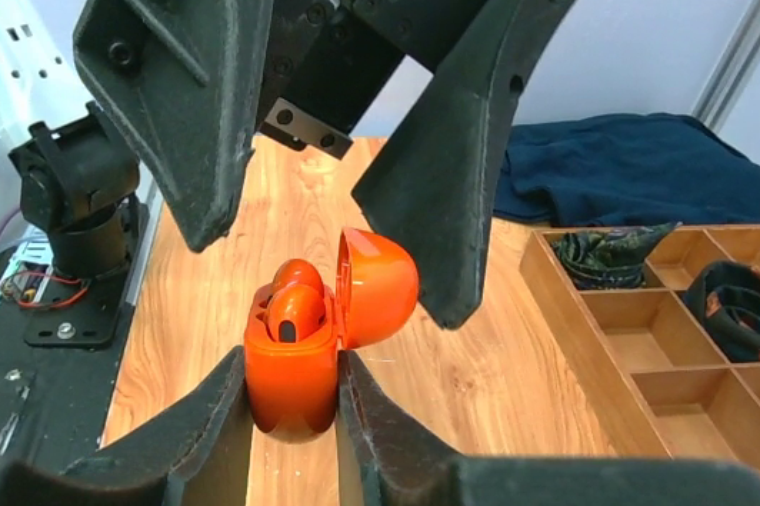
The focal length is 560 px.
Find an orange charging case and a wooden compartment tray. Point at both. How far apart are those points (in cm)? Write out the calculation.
Orange charging case: pixel (290, 378), depth: about 11.2 cm
Wooden compartment tray: pixel (665, 392), depth: about 41.8 cm
Gap across the image: about 27.5 cm
Depth gap = 41.8 - 11.2 = 30.6 cm
Total distance = sqrt(gap across the image^2 + depth gap^2) = sqrt(27.5^2 + 30.6^2) = 41.1 cm
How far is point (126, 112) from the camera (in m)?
0.135
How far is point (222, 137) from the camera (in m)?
0.108
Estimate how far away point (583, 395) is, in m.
0.443
